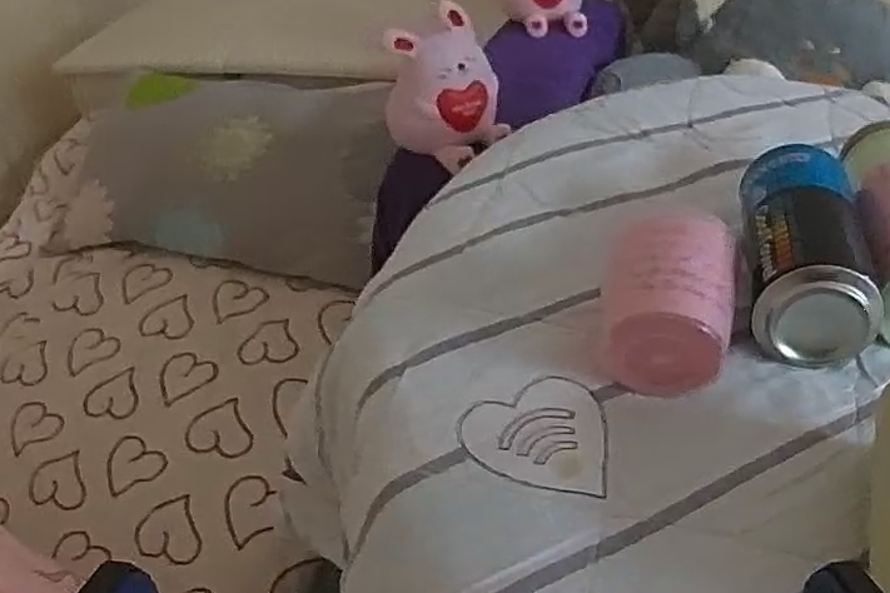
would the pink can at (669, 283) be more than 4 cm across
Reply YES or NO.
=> YES
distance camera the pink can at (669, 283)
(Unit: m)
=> ~0.319 m
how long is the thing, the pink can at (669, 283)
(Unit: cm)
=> ~8.4 cm
